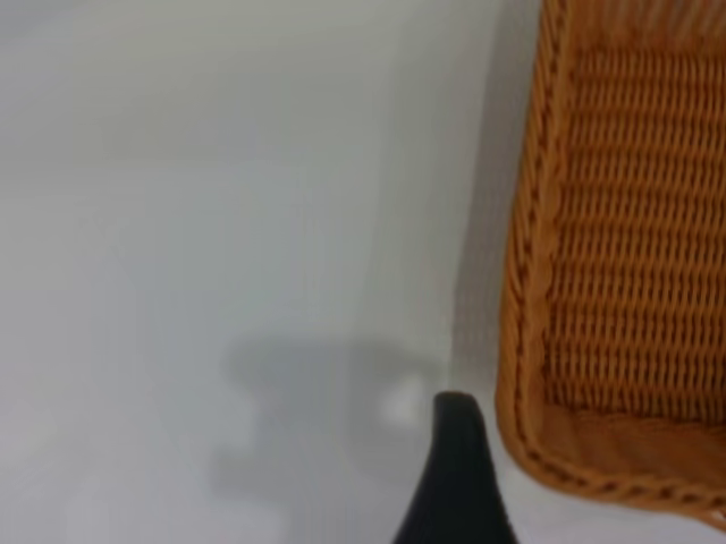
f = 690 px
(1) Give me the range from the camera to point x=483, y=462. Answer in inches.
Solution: Somewhere near 4 inches.
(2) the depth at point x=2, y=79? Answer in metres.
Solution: Estimated at 0.43 metres.
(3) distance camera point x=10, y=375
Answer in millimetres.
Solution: Close to 402 millimetres.
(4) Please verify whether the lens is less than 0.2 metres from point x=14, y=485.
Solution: no
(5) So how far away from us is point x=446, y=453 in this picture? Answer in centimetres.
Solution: Close to 10 centimetres.
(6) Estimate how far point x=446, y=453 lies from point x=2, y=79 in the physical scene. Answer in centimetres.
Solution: Around 43 centimetres, point to point.
